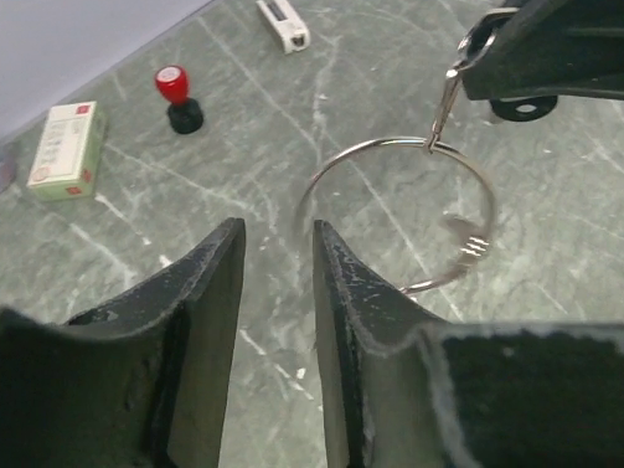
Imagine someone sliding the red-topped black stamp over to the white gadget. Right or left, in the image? right
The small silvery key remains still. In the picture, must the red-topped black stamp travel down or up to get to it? down
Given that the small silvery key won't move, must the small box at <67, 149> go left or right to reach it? right
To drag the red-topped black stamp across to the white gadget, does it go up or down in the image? up
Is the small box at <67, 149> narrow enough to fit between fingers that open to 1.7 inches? no
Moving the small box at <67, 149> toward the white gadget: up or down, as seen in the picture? up
